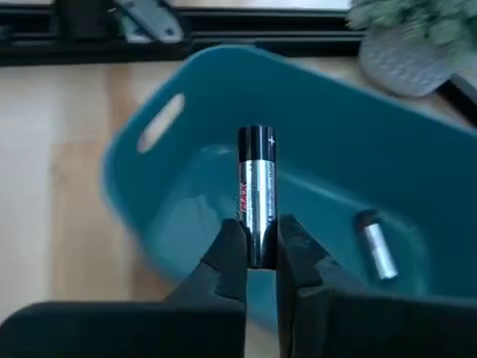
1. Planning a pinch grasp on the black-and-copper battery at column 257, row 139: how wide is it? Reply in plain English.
A gripper closing on the black-and-copper battery at column 257, row 139 needs an opening of about 0.4 inches.
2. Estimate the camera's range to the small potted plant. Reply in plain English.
The distance from the camera to the small potted plant comes out to 10.5 inches.
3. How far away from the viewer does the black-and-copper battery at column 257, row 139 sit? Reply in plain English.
Seen from the camera, the black-and-copper battery at column 257, row 139 lies at a depth of 4.1 inches.
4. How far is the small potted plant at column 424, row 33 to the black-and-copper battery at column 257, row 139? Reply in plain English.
The actual distance between the small potted plant at column 424, row 33 and the black-and-copper battery at column 257, row 139 is close to 10.1 inches.
